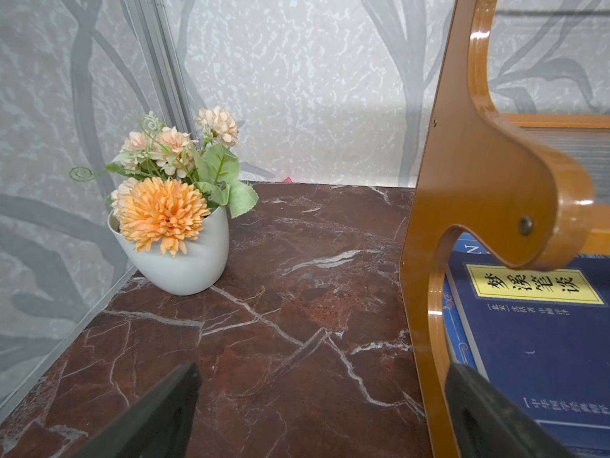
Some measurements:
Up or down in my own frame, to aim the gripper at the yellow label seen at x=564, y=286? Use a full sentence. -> In the end effector's frame, pointing straight at the yellow label seen at x=564, y=286 requires the gripper to move down.
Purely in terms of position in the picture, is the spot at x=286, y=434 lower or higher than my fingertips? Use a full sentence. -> The spot at x=286, y=434 is lower in the picture.
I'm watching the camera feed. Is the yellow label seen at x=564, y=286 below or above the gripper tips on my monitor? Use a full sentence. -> The yellow label seen at x=564, y=286 appears above the gripper tips in the picture.
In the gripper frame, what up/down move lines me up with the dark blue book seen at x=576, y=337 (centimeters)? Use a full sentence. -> The TCP, moving up or down in the gripper frame to center on the dark blue book seen at x=576, y=337, needs to go 5.2 cm down.
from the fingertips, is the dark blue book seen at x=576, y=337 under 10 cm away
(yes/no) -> no
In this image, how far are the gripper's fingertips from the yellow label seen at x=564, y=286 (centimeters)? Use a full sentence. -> The separation between the fingertips and the yellow label seen at x=564, y=286 measures 22.2 cm.
